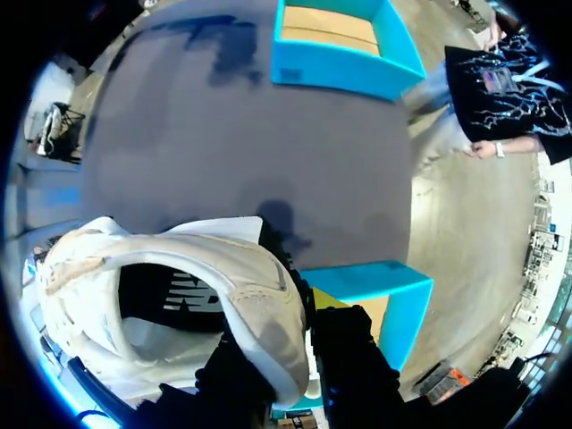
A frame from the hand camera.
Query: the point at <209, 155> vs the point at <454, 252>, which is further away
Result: point at <454, 252>
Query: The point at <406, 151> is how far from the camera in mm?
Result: 388
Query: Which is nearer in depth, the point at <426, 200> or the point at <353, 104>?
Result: point at <353, 104>
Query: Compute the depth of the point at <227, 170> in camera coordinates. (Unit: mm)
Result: 341
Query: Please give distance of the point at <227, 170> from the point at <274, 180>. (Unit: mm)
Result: 96
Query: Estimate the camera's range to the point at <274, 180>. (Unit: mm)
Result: 356
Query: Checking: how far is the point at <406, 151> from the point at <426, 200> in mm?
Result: 1218
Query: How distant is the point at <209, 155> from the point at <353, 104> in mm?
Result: 332
